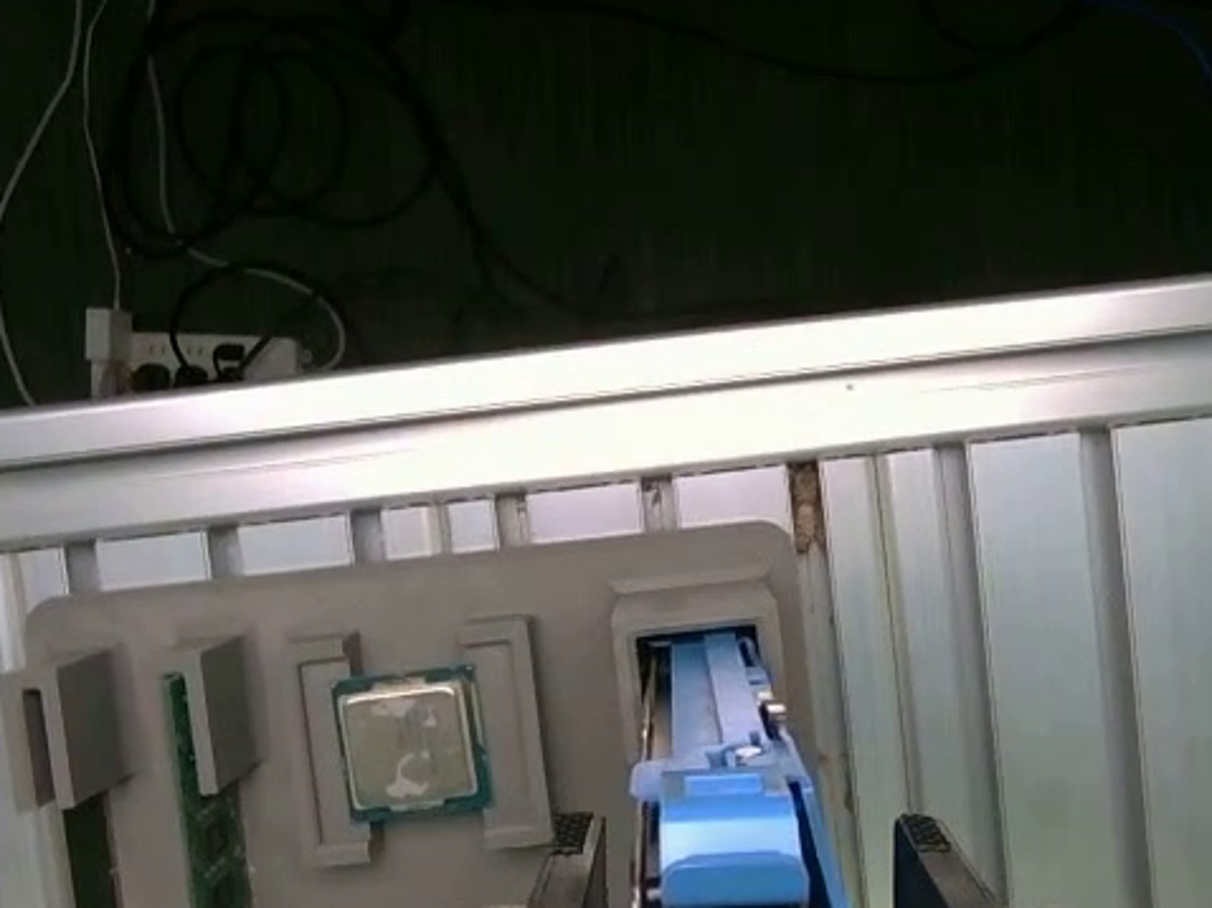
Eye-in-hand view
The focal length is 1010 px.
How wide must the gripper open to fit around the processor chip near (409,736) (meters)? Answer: Around 0.035 meters, I'd say.
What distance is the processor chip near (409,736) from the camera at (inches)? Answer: 10.0 inches.
